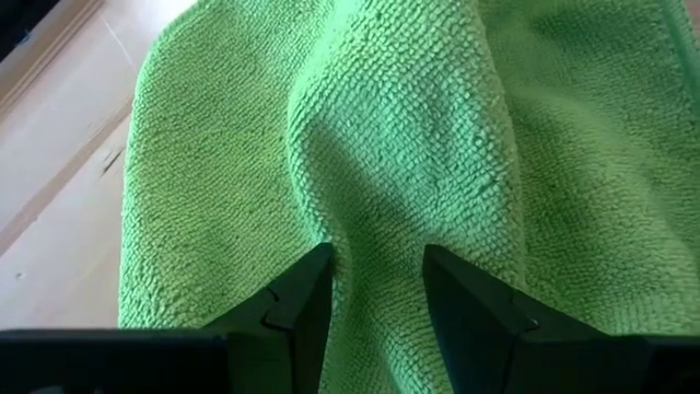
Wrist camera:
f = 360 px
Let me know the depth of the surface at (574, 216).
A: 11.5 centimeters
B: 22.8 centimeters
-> A
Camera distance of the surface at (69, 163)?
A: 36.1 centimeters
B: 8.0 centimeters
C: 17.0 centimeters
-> C
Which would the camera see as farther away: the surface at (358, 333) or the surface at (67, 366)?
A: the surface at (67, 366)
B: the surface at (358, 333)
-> B
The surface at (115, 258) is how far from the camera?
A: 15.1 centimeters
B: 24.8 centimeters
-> A
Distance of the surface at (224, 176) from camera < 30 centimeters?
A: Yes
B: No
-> A
